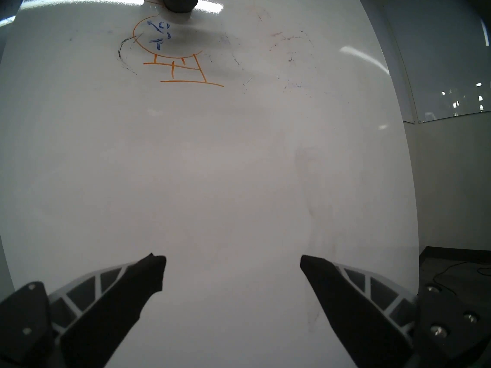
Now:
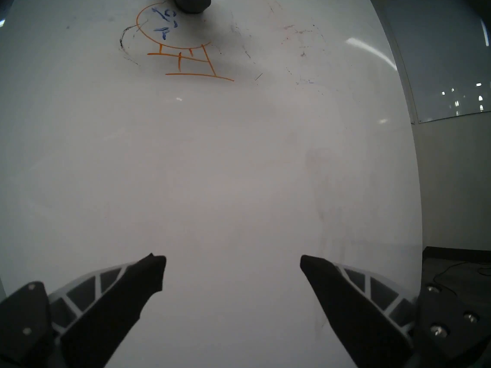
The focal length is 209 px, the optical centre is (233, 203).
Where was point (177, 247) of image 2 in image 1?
[172, 245]
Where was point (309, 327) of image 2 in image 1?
[304, 324]
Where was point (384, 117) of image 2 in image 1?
[374, 118]
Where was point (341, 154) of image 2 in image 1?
[331, 156]
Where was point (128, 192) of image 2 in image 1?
[125, 193]
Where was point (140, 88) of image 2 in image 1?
[135, 96]
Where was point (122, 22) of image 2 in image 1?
[118, 33]
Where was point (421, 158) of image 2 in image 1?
[415, 158]
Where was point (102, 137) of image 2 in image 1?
[100, 142]
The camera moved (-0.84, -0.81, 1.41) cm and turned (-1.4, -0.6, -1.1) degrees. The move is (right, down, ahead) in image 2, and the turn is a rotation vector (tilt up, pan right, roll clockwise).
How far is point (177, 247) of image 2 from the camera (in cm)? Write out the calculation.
Match in image 1: (172, 245)
Lens distortion: small
With the camera's turn undone = (172, 245) rotated by (1.4, 0.6, 1.1) degrees = (174, 238)
Disparity in y = 238 - 247 = -9 px, too small to triangulate
Estimated depth ≈ 26.5 cm
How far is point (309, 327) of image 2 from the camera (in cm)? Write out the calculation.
Match in image 1: (304, 324)
Lens distortion: too large to triangulate
Estimated depth ≈ 38.3 cm
